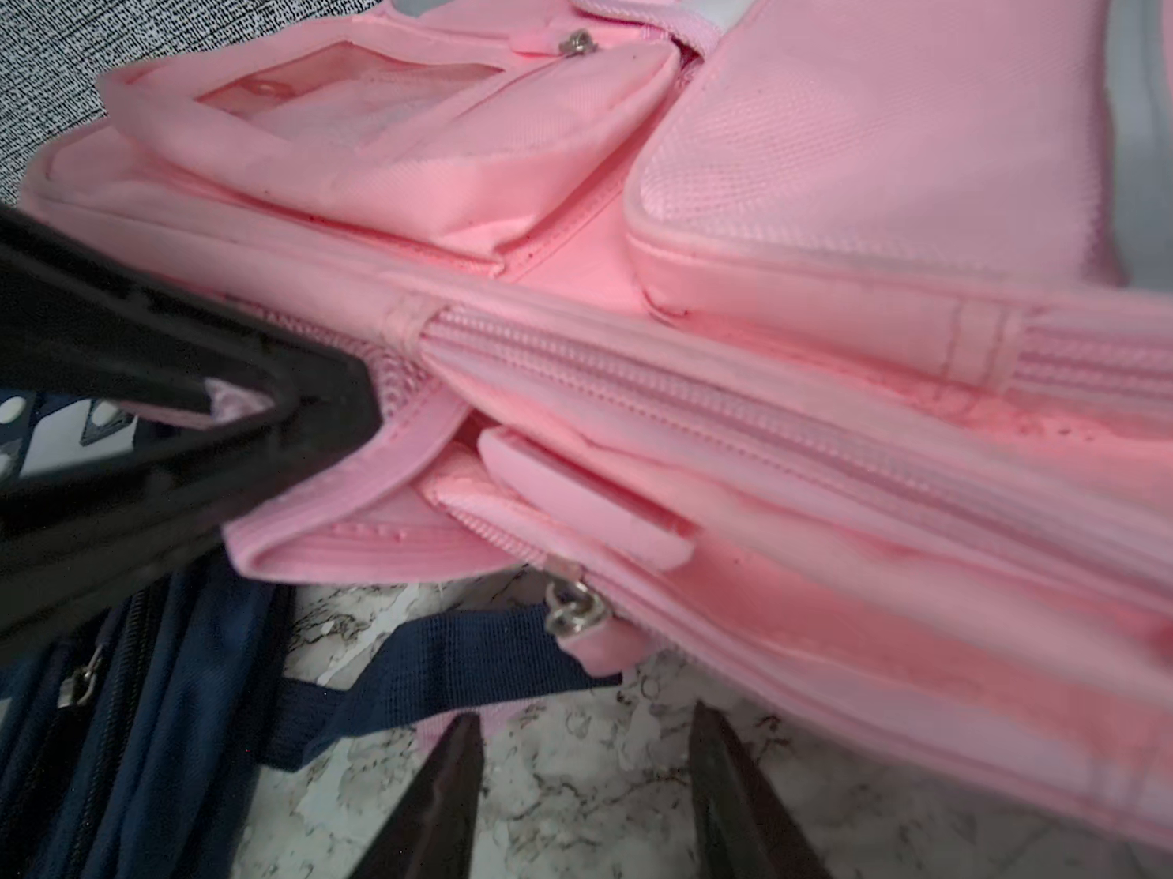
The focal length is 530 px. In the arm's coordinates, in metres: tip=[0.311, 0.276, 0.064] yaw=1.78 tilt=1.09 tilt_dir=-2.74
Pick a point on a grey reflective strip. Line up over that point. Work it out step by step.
Grey reflective strip: pixel (1171, 261)
Going straight down, the gripper lands at: (666, 777)
Offset right in the picture ≈ 0.092 m
Offset up in the picture ≈ 0.046 m
Picture right, in the arm's axes = (cos(yaw), sin(yaw)) = (cos(1.78), sin(1.78)) = (-0.208, 0.978)
Picture up, in the arm's axes = (-sin(yaw), cos(yaw)) = (-0.978, -0.208)
Move = offset right × picture right + offset up × picture up = 0.092 × (-0.208, 0.978) + 0.046 × (-0.978, -0.208) = (-0.064, 0.080) m
Goal = tip + move = (0.311, 0.276) + (-0.064, 0.080) = (0.247, 0.356) m
Length of the move = √((-0.064)² + 0.080²) = 0.102 m
Lined up before moving (within 0.02 m)? 0.102 ≥ 0.02, so no
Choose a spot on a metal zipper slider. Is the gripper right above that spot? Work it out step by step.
Metal zipper slider: pixel (76, 691)
Going straight down, the gripper lands at: (666, 777)
Offset right in the picture ≈ -0.177 m
Offset up in the picture ≈ 0.022 m
Picture right, in the arm's axes = (cos(yaw), sin(yaw)) = (cos(1.78), sin(1.78)) = (-0.208, 0.978)
Picture up, in the arm's axes = (-sin(yaw), cos(yaw)) = (-0.978, -0.208)
Move = offset right × picture right + offset up × picture up = -0.177 × (-0.208, 0.978) + 0.022 × (-0.978, -0.208) = (0.015, -0.178) m
Goal = tip + move = (0.311, 0.276) + (0.015, -0.178) = (0.326, 0.098) m
Length of the move = √(0.015² + (-0.178)²) = 0.179 m
Lined up (within 0.02 m)? 0.179 ≥ 0.02, so no
